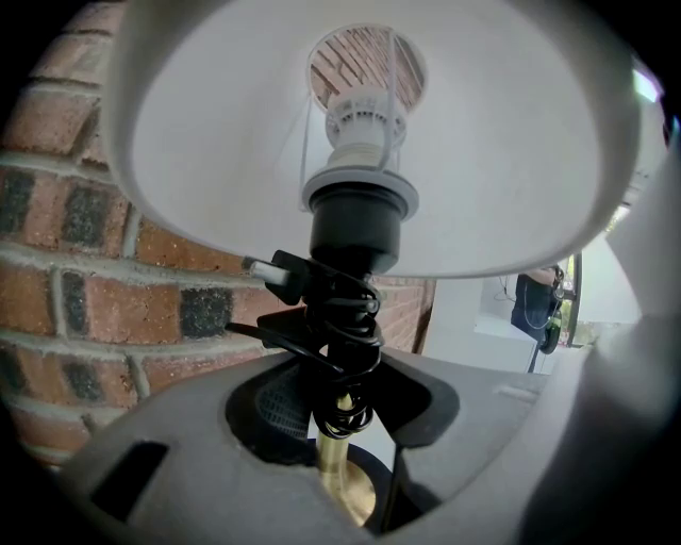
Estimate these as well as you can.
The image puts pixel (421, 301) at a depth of 877 mm.
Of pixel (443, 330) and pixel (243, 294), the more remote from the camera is pixel (443, 330).
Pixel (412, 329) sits 780 mm from the camera.
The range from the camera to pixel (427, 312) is 1014 mm.
